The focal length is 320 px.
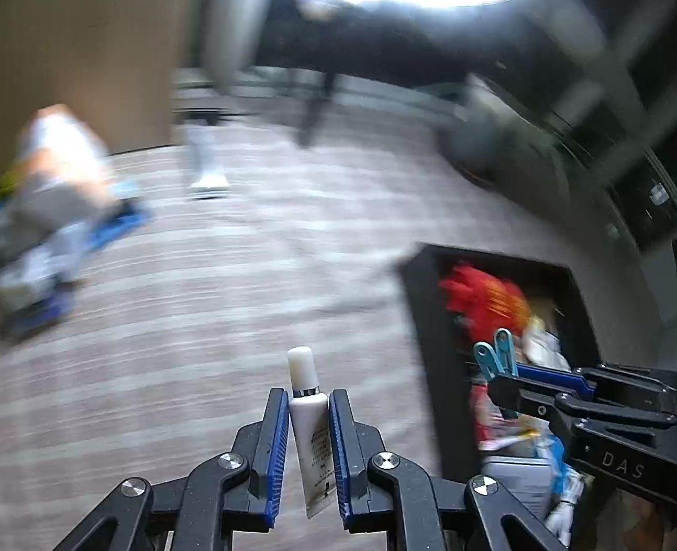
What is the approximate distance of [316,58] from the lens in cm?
42.8

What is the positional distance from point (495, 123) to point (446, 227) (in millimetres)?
207

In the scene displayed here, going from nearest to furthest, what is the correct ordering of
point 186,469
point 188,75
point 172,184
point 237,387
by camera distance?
point 186,469, point 237,387, point 172,184, point 188,75

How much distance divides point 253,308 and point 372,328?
105mm

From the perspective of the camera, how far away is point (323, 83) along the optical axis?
36.3 centimetres

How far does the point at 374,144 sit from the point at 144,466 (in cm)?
44.6

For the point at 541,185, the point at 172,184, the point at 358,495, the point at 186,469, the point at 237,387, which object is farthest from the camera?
the point at 541,185

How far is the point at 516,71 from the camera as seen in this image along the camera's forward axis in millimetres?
432

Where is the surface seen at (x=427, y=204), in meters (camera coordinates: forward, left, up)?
(0.404, -0.116, 0.093)

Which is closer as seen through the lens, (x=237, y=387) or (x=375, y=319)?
(x=237, y=387)

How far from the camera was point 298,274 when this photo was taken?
28.2cm

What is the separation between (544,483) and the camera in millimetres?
193

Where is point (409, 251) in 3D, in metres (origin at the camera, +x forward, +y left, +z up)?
(0.349, -0.077, 0.027)

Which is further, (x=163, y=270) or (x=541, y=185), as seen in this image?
(x=541, y=185)

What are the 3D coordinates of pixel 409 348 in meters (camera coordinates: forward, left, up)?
(0.290, -0.067, -0.066)

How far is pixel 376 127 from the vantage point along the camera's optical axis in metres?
0.454

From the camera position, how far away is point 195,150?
307 mm

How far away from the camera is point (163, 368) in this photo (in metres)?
0.202

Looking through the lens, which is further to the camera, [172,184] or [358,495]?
[172,184]

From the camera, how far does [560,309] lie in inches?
16.85

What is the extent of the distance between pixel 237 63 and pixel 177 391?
0.450m

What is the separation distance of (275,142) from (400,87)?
0.342 meters

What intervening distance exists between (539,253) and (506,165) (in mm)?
223
